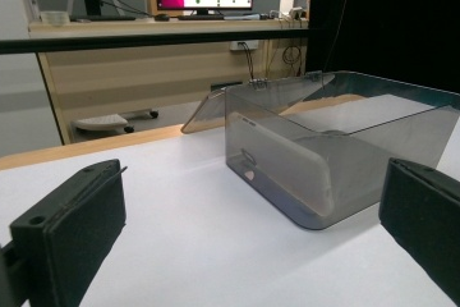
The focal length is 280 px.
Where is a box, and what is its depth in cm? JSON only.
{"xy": [306, 151], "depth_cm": 22.4}
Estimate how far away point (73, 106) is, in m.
1.279
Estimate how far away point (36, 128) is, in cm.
121.4
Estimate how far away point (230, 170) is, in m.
0.348
